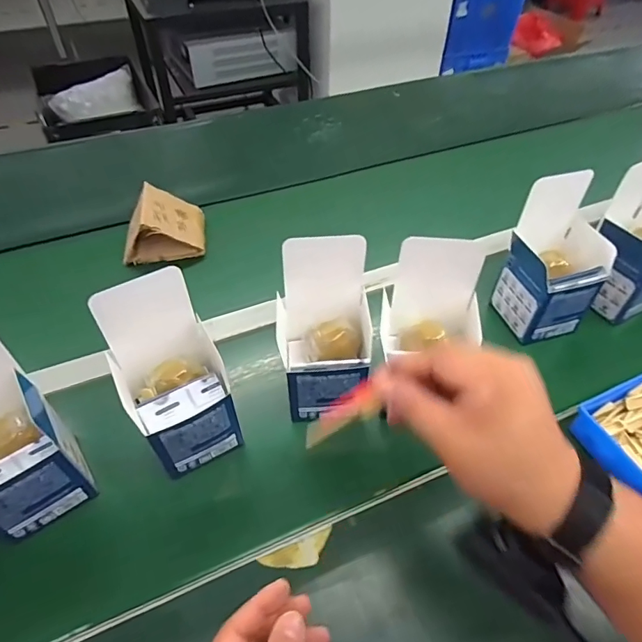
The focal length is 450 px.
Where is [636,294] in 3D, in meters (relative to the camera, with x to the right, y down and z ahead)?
(0.382, -0.033, 0.551)

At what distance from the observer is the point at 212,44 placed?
1876 mm

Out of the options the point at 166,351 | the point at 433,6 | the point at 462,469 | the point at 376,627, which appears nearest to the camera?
the point at 462,469

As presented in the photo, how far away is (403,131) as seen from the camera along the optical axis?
1071 mm

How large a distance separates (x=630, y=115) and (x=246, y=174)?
905 millimetres

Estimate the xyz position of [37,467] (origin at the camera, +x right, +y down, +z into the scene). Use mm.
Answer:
(-237, 122, 380)

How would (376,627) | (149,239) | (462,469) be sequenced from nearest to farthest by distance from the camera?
(462,469), (376,627), (149,239)

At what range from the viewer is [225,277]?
1.15 metres

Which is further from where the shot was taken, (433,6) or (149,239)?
(433,6)

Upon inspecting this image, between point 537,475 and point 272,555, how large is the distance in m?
0.25

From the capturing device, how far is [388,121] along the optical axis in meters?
1.05

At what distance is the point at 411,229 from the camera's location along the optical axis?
1.24 m

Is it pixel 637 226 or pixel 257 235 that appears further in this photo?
pixel 257 235

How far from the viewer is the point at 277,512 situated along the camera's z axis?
55.4cm

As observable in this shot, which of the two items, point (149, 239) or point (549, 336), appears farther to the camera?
point (149, 239)

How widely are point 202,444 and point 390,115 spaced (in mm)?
891

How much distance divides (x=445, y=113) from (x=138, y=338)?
3.241 feet

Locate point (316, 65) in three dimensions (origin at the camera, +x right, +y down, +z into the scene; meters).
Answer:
(-0.020, -1.129, 2.006)

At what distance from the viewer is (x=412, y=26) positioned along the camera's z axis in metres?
2.14

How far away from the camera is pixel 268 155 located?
3.353 ft

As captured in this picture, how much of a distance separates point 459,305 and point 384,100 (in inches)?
28.98

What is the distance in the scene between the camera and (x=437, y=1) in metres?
2.04

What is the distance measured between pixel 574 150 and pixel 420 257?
3.128 ft
